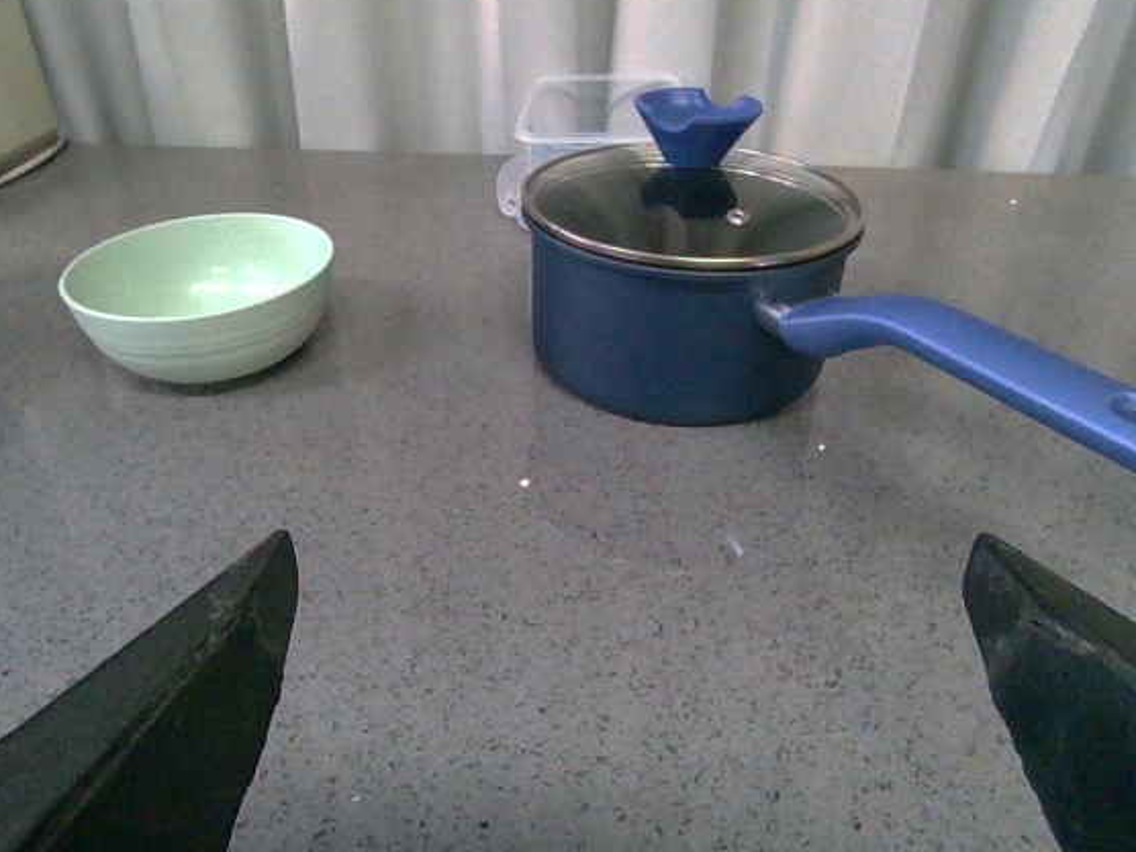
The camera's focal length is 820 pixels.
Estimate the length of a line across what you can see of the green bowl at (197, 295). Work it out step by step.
Actual size ≈ 11.8 cm
Edge pixels: (70, 312), (328, 288)
Size in the image = √((328 - 70)² + (312 - 288)²) = 259 px
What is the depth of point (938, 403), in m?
0.410
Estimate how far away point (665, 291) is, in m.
0.349
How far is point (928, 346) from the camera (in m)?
0.278
